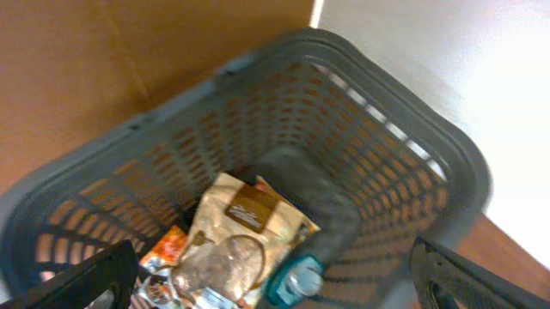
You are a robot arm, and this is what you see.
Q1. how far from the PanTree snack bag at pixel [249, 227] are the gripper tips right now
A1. 13.5 inches.

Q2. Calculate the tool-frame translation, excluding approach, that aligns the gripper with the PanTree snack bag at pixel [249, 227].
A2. Left by 1.6 inches, down by 8.5 inches.

